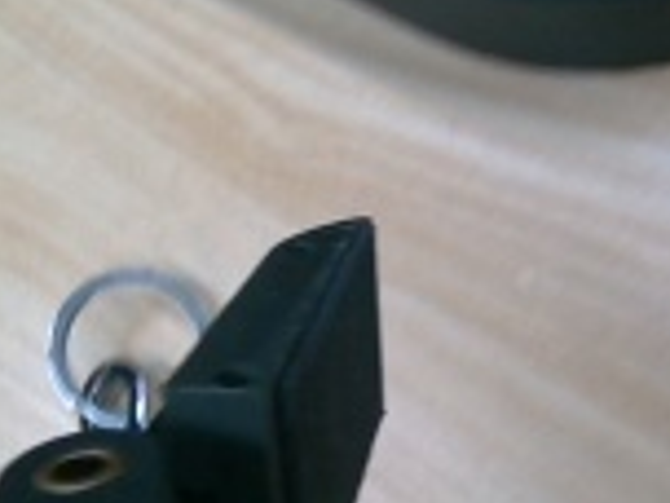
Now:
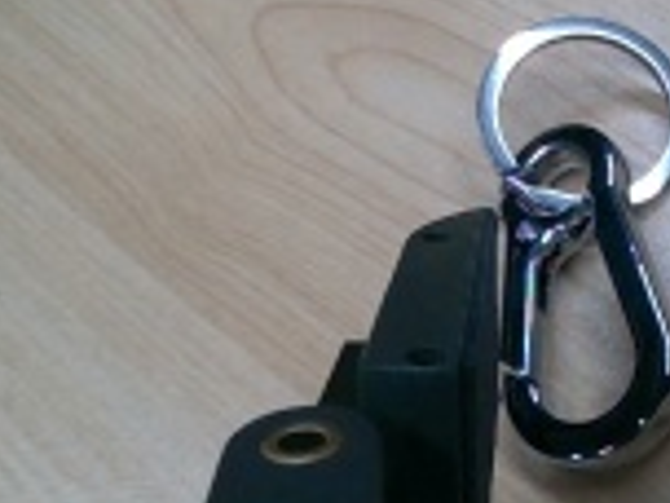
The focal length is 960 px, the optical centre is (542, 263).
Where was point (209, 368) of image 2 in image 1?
out of view
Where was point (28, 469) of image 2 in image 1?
out of view
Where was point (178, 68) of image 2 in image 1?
out of view
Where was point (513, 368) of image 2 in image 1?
out of view
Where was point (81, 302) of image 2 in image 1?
out of view
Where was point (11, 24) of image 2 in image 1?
out of view
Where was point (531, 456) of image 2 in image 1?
out of view
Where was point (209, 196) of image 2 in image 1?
out of view
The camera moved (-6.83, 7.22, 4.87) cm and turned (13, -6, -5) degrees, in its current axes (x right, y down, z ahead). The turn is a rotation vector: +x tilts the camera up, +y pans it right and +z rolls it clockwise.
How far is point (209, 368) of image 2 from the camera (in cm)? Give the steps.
In image 1: out of view, so can't triangulate
Estimated depth ≈ 13.6 cm
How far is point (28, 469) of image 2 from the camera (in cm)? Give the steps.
In image 1: out of view, so can't triangulate
Estimated depth ≈ 13.5 cm
